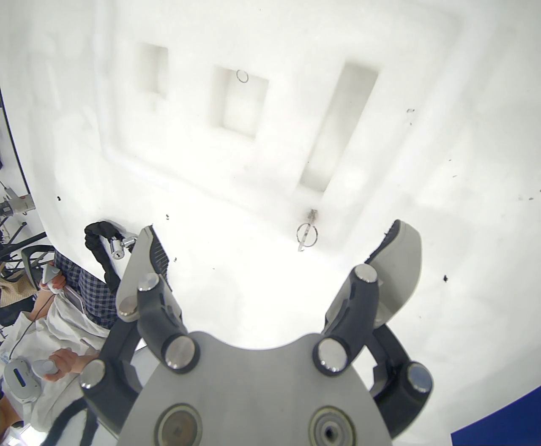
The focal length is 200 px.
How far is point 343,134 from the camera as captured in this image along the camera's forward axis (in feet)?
0.457

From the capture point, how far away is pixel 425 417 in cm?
26.8

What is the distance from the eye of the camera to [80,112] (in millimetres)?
273

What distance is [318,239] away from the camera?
17.4 centimetres

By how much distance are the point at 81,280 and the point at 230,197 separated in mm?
770

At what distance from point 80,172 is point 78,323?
0.714 m

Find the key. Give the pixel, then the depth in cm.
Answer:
[307,234], 17.5 cm

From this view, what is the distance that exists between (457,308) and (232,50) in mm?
313

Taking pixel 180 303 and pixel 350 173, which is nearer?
pixel 350 173

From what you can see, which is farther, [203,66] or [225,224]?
[225,224]

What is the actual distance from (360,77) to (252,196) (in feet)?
0.389

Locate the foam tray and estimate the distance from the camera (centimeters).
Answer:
(287, 105), 14.6 centimeters

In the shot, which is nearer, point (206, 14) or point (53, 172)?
point (206, 14)

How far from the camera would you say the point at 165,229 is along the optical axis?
1.020 ft

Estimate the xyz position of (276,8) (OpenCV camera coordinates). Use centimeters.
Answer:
(0.9, -13.3, 12.2)

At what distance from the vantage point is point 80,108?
0.270 metres

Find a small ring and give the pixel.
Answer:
[241,75]

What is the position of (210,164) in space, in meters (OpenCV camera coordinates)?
(-0.050, -0.047, 0.189)

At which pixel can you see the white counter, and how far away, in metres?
(444, 295), 0.188 metres

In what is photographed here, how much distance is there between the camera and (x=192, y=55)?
155mm

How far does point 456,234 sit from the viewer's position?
0.163 meters
